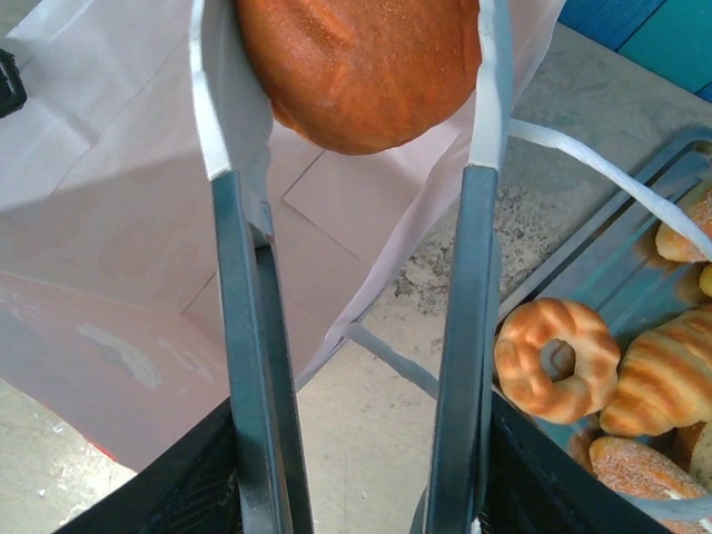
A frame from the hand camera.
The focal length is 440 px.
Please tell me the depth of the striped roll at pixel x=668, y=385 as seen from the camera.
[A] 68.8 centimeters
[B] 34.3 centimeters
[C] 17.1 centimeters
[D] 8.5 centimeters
[B] 34.3 centimeters

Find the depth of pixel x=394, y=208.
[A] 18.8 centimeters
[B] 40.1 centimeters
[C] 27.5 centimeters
[B] 40.1 centimeters

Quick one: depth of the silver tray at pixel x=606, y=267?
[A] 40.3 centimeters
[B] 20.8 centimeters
[A] 40.3 centimeters

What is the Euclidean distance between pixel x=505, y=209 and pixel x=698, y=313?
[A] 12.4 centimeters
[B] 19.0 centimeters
[B] 19.0 centimeters

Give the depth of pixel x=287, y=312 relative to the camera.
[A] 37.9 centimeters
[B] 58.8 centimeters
[A] 37.9 centimeters

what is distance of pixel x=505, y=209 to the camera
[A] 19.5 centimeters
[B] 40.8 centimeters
[B] 40.8 centimeters

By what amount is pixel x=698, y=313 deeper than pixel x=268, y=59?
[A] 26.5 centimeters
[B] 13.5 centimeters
[A] 26.5 centimeters

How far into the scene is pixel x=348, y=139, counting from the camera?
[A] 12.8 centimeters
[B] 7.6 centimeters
[A] 12.8 centimeters

